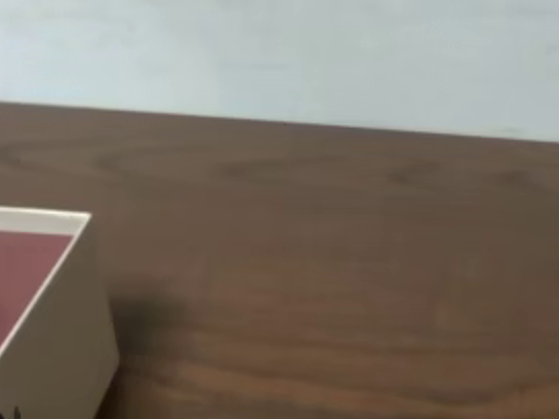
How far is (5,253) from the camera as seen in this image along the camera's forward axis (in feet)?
1.058

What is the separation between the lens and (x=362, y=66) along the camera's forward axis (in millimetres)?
584

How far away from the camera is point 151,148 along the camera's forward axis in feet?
1.905

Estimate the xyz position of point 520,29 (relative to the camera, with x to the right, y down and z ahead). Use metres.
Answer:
(0.201, -0.149, 0.540)

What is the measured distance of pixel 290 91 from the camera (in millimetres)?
609

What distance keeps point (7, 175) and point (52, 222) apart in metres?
0.258

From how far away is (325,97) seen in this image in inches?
23.82

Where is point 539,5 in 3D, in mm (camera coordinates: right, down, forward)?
(212, -166, 527)

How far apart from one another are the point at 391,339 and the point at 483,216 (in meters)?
0.158

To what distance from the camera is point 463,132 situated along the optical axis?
1.950 ft

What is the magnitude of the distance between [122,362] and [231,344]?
58 millimetres

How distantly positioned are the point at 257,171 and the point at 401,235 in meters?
0.142

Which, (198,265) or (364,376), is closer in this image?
(364,376)

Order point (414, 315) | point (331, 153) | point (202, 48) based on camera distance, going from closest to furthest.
point (414, 315) < point (331, 153) < point (202, 48)

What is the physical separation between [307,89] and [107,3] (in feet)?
0.619

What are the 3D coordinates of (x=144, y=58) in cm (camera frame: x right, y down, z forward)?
(-12.0, -13.7, 62.3)

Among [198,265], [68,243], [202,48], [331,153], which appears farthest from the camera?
[202,48]

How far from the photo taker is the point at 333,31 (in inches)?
22.63

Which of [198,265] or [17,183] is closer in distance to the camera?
[198,265]

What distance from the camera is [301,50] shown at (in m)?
0.588

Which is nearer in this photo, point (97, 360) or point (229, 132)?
point (97, 360)

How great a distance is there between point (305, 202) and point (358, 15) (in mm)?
176

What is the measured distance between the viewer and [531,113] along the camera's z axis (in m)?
0.573
